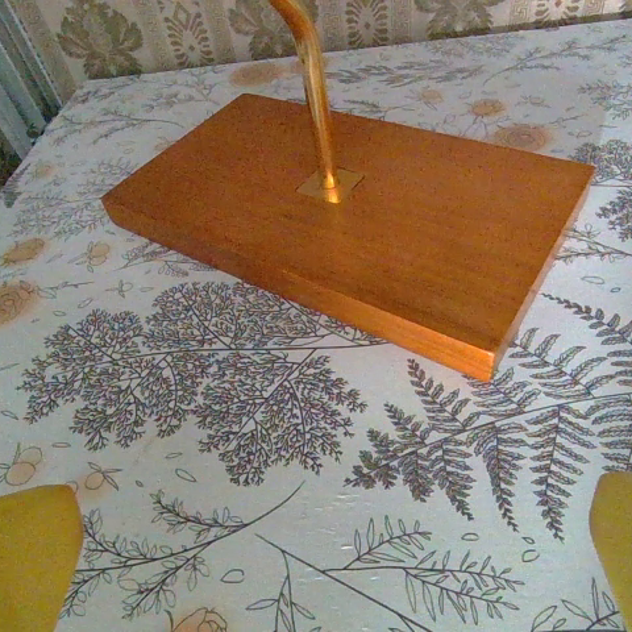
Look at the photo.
What's the approach distance from the fingertips to the wooden board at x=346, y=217?
Approximately 16.0 centimeters.

how far is the wooden board off the gripper centerline, left or right?
0.8 centimeters to the right.

In the image, to point at the wooden board, up or down for the end effector?
Up.

